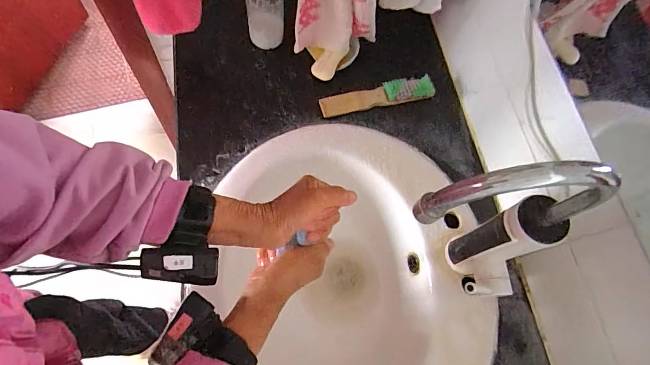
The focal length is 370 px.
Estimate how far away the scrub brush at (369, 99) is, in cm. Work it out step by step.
Edges: (319, 107), (433, 84)
Actual span across the line of sight ≈ 20.8 cm
Span in the image = √((433 − 319)² + (107 − 84)²) = 116 px
Depth = focal length × actual span ÷ span in the image = 370 × 20.8 ÷ 116 = 66.3 cm
